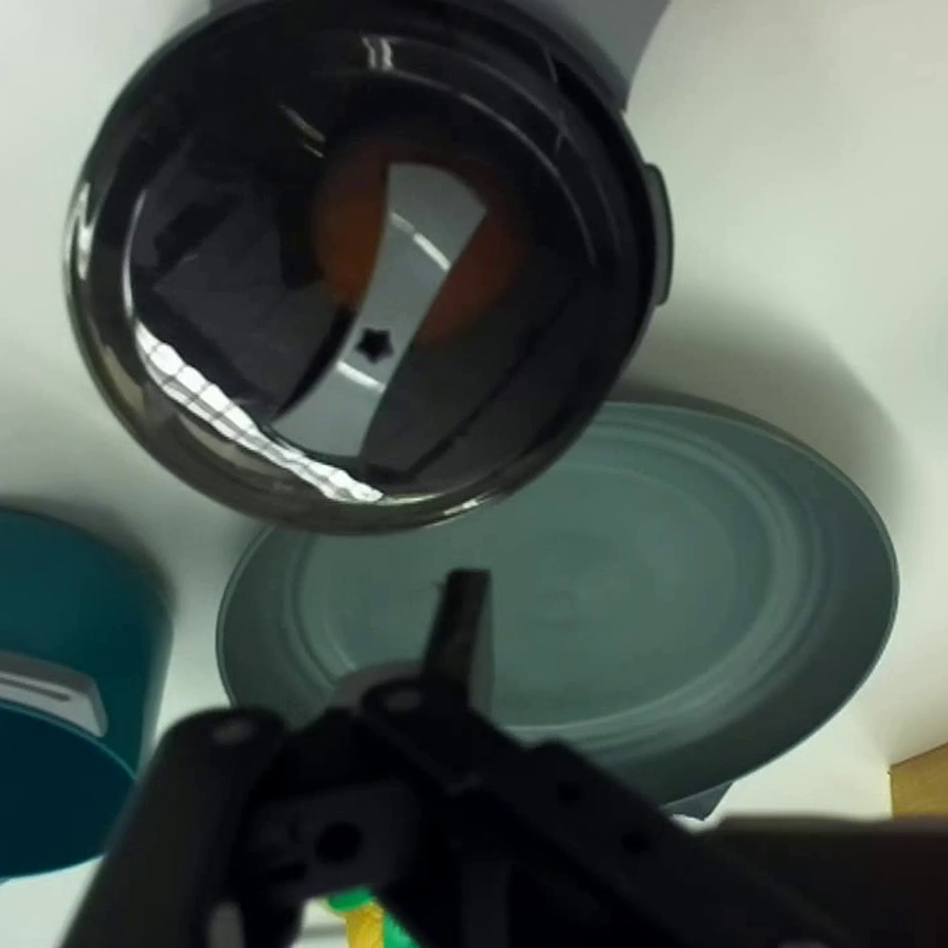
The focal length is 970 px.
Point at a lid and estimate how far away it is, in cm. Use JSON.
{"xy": [241, 356], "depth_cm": 20.3}
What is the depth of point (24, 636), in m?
0.299
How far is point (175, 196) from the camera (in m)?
0.183
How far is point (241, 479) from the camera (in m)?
0.218
